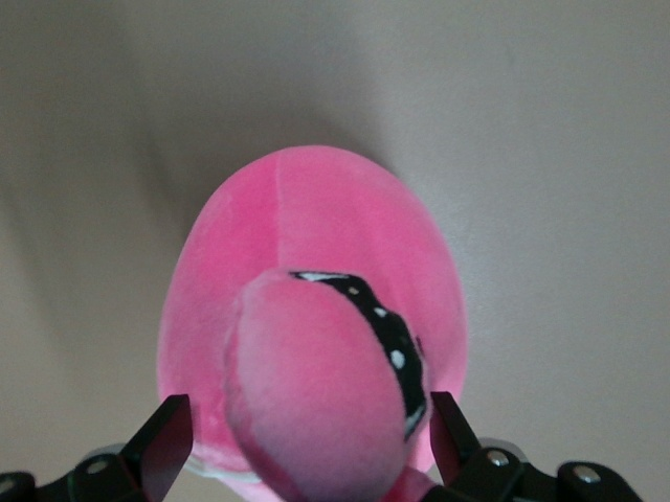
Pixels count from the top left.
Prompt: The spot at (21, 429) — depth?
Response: 30.7 centimetres

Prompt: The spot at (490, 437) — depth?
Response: 28.1 centimetres

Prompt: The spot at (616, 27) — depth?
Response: 23.9 centimetres

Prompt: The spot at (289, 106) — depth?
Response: 25.9 centimetres

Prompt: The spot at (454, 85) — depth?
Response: 25.0 centimetres

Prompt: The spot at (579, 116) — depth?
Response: 24.7 centimetres

